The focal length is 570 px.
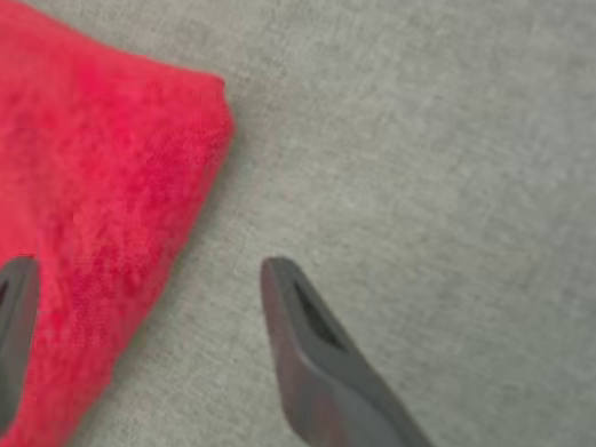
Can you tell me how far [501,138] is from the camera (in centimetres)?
17.9

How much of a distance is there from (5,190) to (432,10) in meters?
0.139

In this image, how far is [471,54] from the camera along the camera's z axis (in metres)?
0.184

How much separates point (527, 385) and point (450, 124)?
0.076 meters

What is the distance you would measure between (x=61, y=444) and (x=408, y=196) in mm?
127

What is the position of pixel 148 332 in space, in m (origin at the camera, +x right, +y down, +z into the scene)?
(-0.046, 0.034, 0.170)

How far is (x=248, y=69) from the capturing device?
0.596 ft

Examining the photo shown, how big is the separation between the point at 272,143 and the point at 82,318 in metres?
0.079

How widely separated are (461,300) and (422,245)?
0.060ft

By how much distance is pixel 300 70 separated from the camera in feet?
0.597

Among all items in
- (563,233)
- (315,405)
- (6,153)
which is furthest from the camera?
(563,233)

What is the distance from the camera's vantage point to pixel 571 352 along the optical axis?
6.72 inches

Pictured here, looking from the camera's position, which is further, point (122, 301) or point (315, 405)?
point (122, 301)

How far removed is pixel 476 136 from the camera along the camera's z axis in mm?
179

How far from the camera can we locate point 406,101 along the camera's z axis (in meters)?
0.181

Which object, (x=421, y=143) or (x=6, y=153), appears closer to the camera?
(x=6, y=153)

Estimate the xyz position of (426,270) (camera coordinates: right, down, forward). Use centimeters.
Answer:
(3.5, 1.3, 17.3)

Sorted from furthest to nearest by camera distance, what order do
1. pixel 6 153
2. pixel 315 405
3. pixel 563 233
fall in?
pixel 563 233, pixel 6 153, pixel 315 405

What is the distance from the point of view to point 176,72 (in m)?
0.159

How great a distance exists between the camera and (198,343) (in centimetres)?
17.0

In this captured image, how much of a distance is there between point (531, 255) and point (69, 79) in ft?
0.455

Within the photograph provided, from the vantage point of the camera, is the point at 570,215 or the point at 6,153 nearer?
the point at 6,153

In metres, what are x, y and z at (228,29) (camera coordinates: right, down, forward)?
(-0.023, -0.064, 0.184)
